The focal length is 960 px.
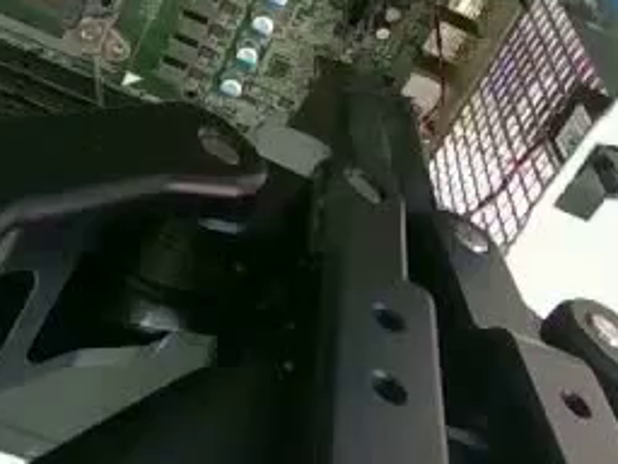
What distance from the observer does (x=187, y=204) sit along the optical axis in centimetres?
10.3

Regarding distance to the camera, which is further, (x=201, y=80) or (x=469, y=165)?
(x=201, y=80)

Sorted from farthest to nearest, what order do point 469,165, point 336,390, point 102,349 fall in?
point 469,165, point 102,349, point 336,390

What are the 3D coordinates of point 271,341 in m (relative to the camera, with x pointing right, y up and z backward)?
(-0.004, -0.012, -0.103)

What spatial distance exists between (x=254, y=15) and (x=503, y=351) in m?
0.27

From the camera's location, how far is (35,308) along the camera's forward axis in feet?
0.32

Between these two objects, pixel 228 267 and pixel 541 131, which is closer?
pixel 228 267

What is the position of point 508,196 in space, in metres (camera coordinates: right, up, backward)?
(0.054, 0.010, -0.260)

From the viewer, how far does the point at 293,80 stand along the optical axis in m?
0.37

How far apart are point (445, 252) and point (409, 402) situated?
38 millimetres

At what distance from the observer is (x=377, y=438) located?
77 mm

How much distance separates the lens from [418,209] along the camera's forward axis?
0.419ft

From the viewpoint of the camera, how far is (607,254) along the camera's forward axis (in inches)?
17.22

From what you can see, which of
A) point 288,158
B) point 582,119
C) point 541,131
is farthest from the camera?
point 541,131

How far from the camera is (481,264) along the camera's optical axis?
12.0 cm

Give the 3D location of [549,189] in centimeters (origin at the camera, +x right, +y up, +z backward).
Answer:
(5.4, 1.0, -21.7)

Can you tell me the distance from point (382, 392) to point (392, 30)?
0.28 m

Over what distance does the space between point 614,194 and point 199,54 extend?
0.19m

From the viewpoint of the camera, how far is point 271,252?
11.1cm

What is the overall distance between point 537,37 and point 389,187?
0.19 m

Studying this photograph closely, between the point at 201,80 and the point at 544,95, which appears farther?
the point at 201,80

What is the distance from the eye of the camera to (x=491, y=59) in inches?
12.68

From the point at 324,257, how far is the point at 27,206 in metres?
0.03
